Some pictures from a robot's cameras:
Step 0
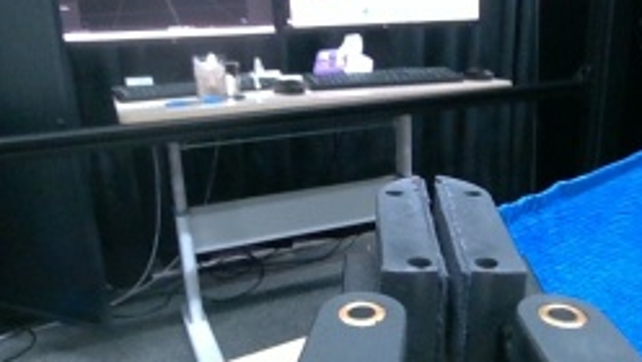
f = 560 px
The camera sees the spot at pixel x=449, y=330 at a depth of 0.08 m.
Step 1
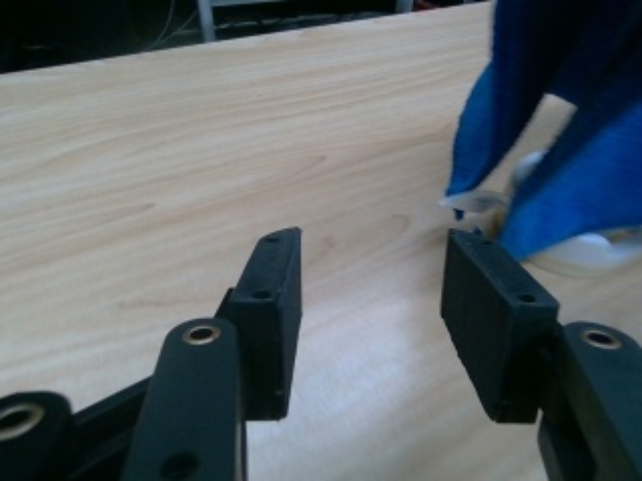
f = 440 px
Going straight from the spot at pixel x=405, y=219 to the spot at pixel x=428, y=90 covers 0.14 m.
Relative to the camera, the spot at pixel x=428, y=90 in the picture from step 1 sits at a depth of 0.31 m.
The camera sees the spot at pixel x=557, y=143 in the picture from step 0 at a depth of 1.48 m.
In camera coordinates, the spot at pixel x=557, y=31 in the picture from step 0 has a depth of 1.37 m.
